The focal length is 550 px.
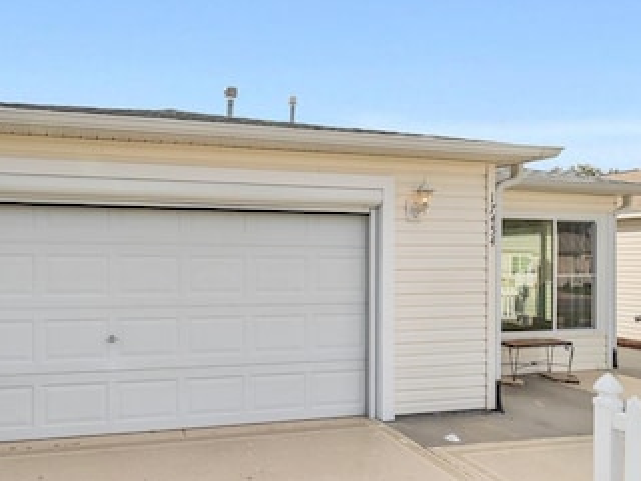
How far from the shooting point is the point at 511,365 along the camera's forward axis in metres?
8.36

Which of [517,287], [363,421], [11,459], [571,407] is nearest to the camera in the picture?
[11,459]

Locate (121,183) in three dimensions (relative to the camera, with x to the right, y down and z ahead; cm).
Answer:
(-178, -51, 461)

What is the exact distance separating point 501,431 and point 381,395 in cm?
114

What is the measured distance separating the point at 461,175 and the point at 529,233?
3.17 m

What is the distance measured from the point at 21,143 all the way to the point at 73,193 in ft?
1.96

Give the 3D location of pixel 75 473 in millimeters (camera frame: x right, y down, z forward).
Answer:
(-1862, 1782, 3815)

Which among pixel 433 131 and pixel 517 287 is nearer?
pixel 433 131

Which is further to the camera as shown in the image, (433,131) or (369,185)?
(433,131)

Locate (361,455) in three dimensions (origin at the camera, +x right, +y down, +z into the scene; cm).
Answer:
(31, 181, 469)

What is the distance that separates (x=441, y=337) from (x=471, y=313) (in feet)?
1.47

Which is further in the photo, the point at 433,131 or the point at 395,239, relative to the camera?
the point at 433,131

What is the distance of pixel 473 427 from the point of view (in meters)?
5.73

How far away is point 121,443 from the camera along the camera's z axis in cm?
450

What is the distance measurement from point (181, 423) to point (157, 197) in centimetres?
216

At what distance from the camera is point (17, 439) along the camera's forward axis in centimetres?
431

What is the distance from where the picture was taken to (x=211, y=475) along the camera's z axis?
13.2 feet

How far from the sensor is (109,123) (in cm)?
425

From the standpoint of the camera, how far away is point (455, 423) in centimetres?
582

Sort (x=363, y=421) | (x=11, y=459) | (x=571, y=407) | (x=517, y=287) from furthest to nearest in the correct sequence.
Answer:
1. (x=517, y=287)
2. (x=571, y=407)
3. (x=363, y=421)
4. (x=11, y=459)

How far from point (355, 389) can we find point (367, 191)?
2046 mm

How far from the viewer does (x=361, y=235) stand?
5.88 metres

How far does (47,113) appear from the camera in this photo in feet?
13.1
